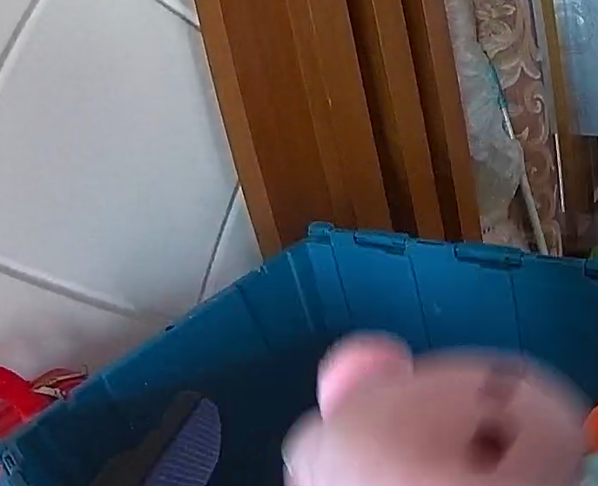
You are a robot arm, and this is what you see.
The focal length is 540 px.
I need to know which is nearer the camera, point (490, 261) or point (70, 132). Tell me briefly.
That's point (490, 261).
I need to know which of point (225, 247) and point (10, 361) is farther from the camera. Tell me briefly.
That's point (225, 247).
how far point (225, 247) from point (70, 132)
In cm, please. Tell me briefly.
I'd say 31.0 centimetres.
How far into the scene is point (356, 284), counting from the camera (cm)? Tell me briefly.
The depth is 54.1 centimetres.
